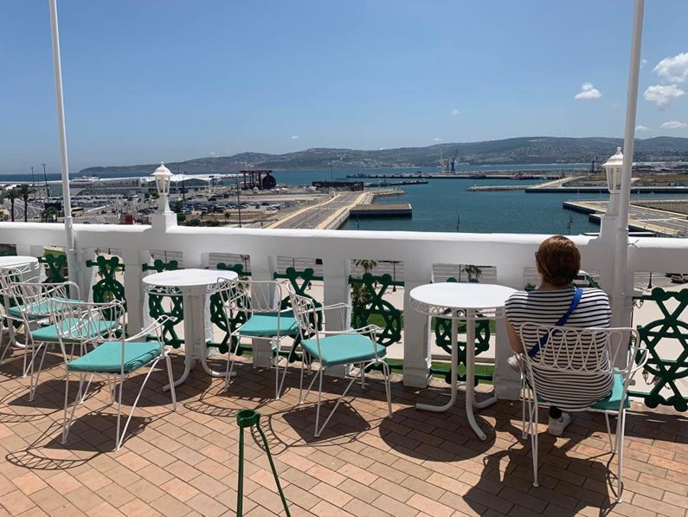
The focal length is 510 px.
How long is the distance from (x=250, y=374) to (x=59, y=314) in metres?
1.43

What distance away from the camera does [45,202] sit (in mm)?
64312

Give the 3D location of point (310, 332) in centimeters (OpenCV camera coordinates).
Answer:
(-21, 45, 314)

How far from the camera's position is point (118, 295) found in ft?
15.2

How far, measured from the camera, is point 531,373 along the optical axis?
7.99 ft

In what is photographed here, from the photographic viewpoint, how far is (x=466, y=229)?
257ft

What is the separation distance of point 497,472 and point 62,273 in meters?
4.73

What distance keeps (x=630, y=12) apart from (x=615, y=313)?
188cm

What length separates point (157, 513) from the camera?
7.48ft

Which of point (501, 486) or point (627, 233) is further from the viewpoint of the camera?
point (627, 233)

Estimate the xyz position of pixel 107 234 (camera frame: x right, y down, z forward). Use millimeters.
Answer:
(-2112, -217, 4574)

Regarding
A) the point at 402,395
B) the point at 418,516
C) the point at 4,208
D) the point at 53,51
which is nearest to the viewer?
the point at 418,516

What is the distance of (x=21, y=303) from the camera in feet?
16.0

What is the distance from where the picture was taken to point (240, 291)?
12.7 ft

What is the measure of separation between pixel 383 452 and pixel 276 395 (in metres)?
1.05

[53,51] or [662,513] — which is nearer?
[662,513]

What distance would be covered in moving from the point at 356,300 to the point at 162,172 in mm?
19009

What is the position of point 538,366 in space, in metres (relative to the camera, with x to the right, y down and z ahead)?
(0.90, 0.50, 2.38)

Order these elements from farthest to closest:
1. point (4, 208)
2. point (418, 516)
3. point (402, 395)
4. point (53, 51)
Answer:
point (4, 208)
point (53, 51)
point (402, 395)
point (418, 516)

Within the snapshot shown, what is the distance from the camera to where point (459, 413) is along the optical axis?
10.9ft

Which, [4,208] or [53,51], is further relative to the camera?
[4,208]

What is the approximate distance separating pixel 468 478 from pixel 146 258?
3268 mm

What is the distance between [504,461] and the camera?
8.93ft
